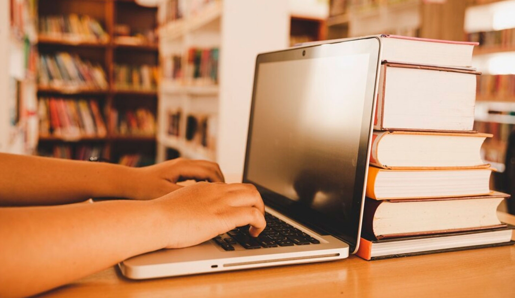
As the crow flies, the laptop keyboard seen at (266, 238) to the book on shelf seen at (429, 215) is 18.5 centimeters.
